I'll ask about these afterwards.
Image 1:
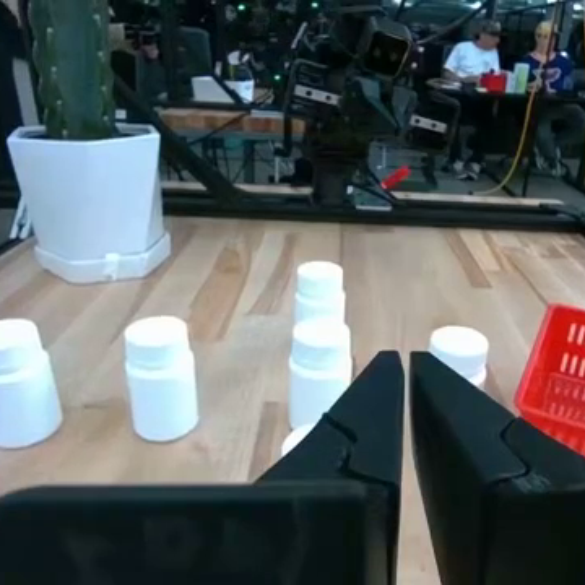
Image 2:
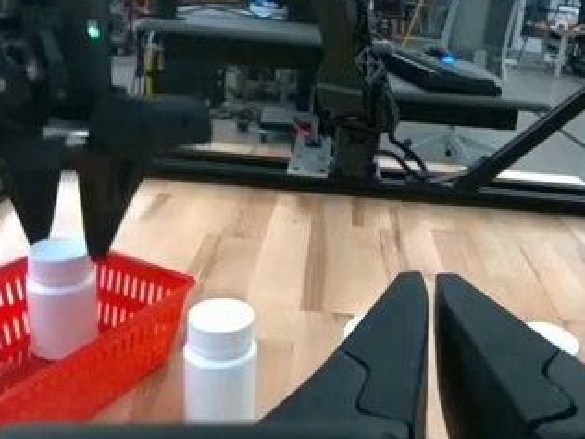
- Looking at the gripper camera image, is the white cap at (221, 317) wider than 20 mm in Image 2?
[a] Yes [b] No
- a
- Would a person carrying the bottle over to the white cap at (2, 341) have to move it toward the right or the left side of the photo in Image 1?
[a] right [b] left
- b
